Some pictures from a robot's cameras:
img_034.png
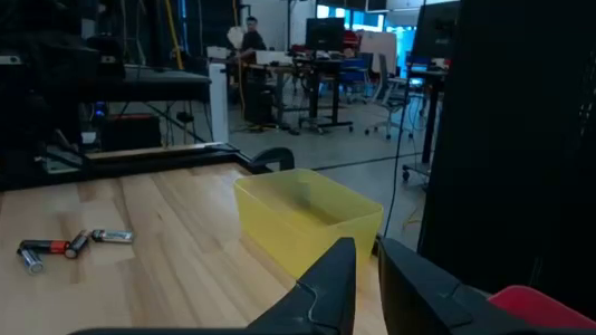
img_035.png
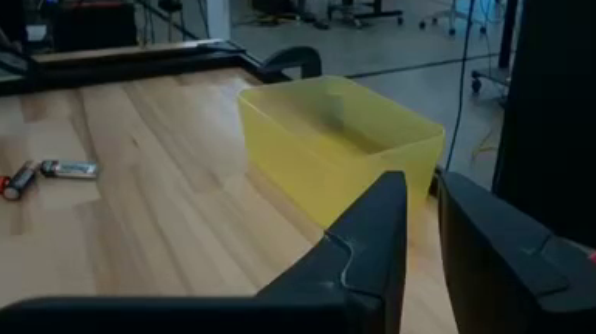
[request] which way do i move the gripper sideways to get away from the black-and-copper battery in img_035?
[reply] right
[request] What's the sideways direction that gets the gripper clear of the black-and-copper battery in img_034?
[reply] right
